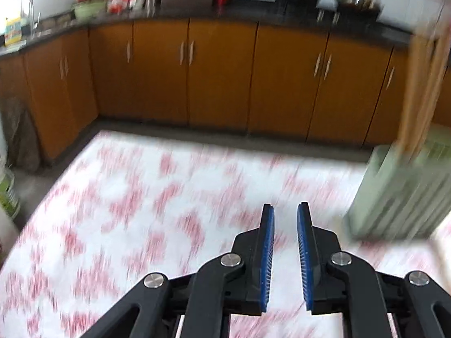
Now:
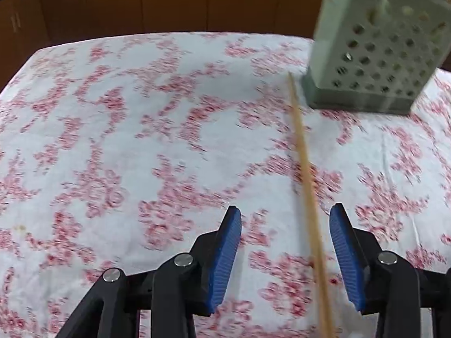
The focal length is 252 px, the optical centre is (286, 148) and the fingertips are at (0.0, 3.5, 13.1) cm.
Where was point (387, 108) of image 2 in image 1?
[412, 237]
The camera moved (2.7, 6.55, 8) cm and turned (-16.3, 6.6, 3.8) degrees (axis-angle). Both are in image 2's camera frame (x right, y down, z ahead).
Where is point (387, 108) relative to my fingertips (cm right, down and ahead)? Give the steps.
Same point in image 1: (412, 237)
Lens distortion: too large to triangulate
Depth by eye: about 25.2 cm
Right of the camera: about 10.9 cm
Down from the camera: about -4.3 cm
From the fingertips = (right, down, depth) - fingertips = (10.9, -4.3, 25.2) - (0.0, 3.5, 13.1) = (10.9, -7.8, 12.1) cm
If I closed now, would that point be between the fingertips? no
